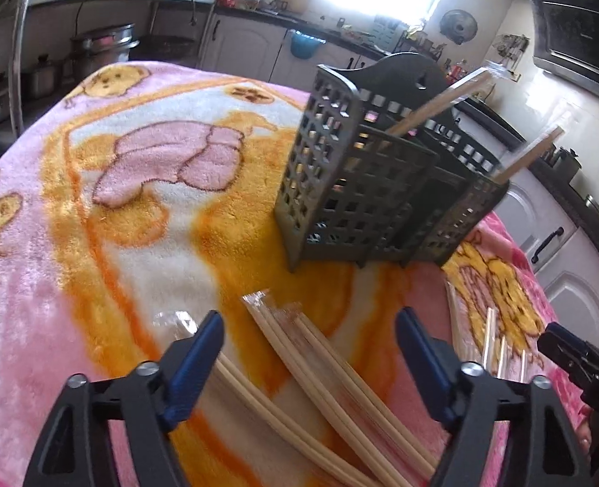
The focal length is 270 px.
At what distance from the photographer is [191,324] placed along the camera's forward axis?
0.438ft

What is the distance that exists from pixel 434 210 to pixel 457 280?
11.0cm

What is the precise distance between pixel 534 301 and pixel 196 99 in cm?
59.6

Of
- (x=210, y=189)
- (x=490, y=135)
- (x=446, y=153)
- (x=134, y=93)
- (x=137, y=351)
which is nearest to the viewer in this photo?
(x=137, y=351)

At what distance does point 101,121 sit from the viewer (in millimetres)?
234

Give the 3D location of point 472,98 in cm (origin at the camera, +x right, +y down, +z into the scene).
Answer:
(77.9, -66.1, 91.4)

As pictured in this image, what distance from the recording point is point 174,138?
0.820 feet

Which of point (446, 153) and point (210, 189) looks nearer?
point (446, 153)

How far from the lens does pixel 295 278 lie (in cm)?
18.1

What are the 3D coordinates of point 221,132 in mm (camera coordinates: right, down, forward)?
(-90, -128, 286)

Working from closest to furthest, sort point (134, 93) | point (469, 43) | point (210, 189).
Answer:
point (210, 189) → point (134, 93) → point (469, 43)

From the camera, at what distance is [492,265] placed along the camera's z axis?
0.30 meters

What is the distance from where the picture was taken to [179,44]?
92.6 cm

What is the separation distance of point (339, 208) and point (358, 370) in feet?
0.32

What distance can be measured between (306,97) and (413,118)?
0.42 meters

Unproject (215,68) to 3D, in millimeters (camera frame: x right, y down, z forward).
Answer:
(-471, -977, 1233)

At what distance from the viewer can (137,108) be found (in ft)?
0.90

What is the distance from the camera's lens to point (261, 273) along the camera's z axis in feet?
0.57

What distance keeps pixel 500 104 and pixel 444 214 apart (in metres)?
1.83

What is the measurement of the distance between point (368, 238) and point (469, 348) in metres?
0.14

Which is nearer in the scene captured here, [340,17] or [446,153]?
[446,153]

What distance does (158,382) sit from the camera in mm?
64

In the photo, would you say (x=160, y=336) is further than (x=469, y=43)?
No
